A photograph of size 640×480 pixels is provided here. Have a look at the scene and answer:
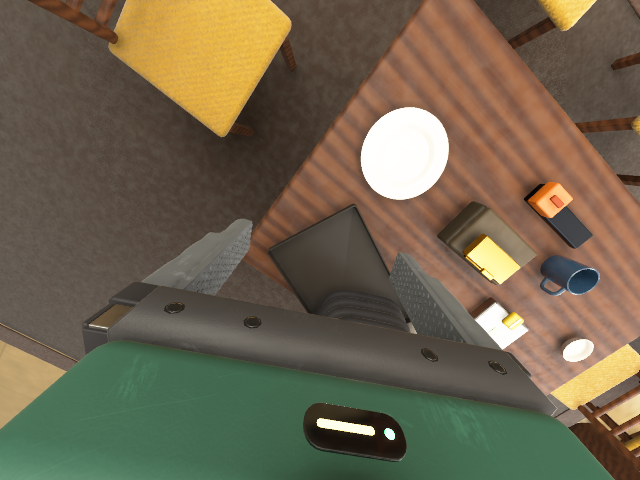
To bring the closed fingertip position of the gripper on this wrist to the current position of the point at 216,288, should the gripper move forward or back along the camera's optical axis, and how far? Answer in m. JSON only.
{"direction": "back", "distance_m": 0.060}

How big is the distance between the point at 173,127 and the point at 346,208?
1186 mm

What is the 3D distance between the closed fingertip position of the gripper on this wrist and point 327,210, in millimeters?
536

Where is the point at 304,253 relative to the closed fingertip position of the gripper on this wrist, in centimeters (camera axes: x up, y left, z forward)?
(-3.4, 5.1, 57.0)

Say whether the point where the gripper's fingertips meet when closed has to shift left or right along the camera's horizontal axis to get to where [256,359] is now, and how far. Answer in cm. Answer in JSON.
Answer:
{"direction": "left", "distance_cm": 1.7}

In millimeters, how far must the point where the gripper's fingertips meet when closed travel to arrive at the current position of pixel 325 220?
513

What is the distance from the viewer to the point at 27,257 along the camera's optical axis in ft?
5.199

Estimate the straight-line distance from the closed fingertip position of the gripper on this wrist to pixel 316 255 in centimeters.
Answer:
57.4

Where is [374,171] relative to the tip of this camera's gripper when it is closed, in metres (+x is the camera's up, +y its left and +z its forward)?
(0.194, -0.145, 0.473)

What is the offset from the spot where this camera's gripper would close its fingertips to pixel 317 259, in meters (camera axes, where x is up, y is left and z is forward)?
(-0.053, 0.010, 0.577)

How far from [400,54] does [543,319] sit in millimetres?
958

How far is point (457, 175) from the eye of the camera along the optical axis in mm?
676

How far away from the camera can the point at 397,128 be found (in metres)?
0.629

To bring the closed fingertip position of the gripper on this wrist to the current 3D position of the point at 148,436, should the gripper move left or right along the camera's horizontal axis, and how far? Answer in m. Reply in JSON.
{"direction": "left", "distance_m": 0.029}

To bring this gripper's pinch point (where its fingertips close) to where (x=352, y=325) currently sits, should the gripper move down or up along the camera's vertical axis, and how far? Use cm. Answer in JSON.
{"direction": "down", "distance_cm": 1.8}

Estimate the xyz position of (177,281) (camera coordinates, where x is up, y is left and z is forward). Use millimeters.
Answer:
(-16, 54, 92)

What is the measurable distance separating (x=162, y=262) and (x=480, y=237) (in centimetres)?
174.3

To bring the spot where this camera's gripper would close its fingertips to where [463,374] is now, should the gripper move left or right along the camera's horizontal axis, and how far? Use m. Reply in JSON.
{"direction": "right", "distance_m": 0.036}

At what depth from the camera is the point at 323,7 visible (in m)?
1.132

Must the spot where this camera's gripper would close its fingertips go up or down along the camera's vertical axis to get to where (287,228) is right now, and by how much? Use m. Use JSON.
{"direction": "up", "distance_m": 0.043}
